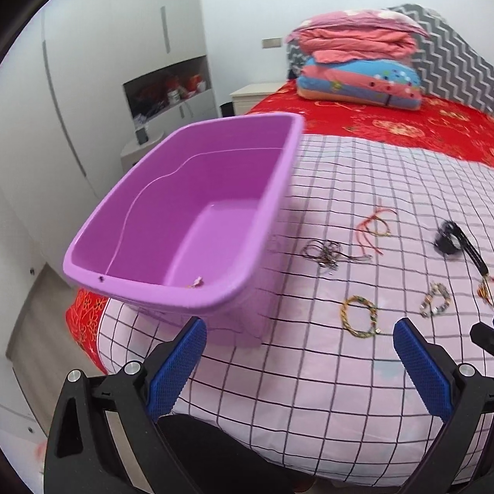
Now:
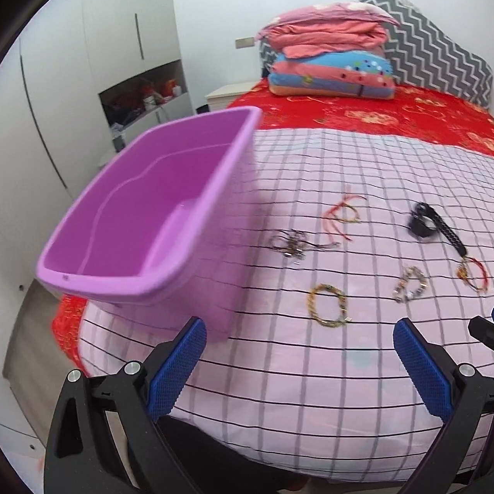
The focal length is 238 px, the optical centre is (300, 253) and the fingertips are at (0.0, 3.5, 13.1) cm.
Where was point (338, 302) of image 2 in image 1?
[369, 314]
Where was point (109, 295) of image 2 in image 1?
[153, 303]
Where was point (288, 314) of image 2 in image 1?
[322, 323]
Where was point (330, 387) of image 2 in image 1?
[359, 395]
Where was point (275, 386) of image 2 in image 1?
[305, 392]
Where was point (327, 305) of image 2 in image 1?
[358, 317]
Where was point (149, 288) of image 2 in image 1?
[214, 300]
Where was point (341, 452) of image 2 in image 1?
[361, 456]
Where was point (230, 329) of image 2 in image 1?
[264, 335]
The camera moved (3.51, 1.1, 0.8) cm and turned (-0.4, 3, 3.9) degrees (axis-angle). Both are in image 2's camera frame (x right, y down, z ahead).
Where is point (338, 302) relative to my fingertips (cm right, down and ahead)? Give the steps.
In image 1: (369, 314)
Lens distortion: too large to triangulate
Estimated depth ≈ 32.4 cm
Right of the camera ≈ 5.3 cm
Down from the camera ≈ 6.9 cm
Offset = (right, down, depth) - fingertips = (5.3, 6.9, 32.4) - (0.0, 3.5, 13.1) = (5.3, 3.4, 19.3) cm
Between the fingers? no
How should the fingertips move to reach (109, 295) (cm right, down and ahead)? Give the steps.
In image 1: (153, 303)
Lens distortion: too large to triangulate
Estimated depth ≈ 12.7 cm
Right of the camera ≈ -13.7 cm
Down from the camera ≈ 3.0 cm
Offset = (right, down, depth) - fingertips = (-13.7, 3.0, 12.7) - (0.0, 3.5, 13.1) = (-13.7, -0.5, -0.4) cm
Between the fingers? no
